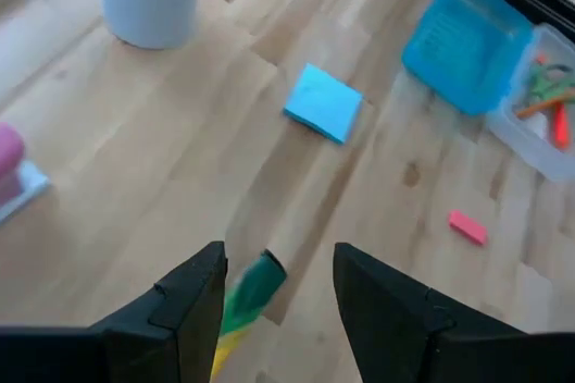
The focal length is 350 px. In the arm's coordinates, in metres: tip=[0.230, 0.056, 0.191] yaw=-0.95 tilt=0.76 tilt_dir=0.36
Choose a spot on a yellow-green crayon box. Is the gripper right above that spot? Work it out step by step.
Yellow-green crayon box: pixel (250, 305)
Where the gripper would land: (206, 312)
Offset right in the picture ≈ 0.022 m
Offset up in the picture ≈ 0.000 m
Picture right, in the arm's axes = (cos(yaw), sin(yaw)) = (cos(-0.95), sin(-0.95)) = (0.582, -0.813)
Picture up, in the arm's axes = (-sin(yaw), cos(yaw)) = (0.813, 0.582)
Move = offset right · picture right + offset up · picture up = 0.022 · (0.582, -0.813) + 0.000 · (0.813, 0.582) = (0.013, -0.018) m
Goal = tip + move = (0.230, 0.056) + (0.013, -0.018) = (0.243, 0.038) m
Length of the move = √(0.013² + (-0.018)²) = 0.022 m
Lined up (within 0.02 m)? 0.022 ≥ 0.02, so no
